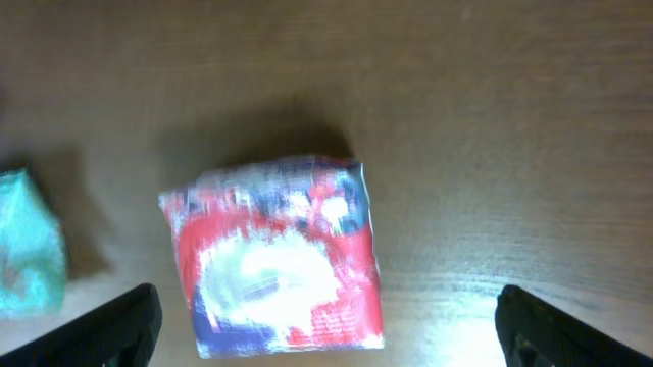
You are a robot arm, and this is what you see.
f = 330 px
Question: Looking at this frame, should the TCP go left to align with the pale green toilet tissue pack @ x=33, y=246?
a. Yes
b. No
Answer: a

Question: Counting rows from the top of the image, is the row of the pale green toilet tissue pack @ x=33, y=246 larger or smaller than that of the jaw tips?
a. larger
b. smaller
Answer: b

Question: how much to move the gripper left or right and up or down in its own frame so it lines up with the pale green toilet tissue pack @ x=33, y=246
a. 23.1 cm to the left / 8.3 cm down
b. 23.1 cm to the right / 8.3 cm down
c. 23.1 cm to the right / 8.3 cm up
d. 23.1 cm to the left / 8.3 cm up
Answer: a

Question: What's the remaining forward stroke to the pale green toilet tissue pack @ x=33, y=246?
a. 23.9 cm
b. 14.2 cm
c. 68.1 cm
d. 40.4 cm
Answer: b

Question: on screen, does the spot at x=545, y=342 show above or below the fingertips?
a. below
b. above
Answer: a

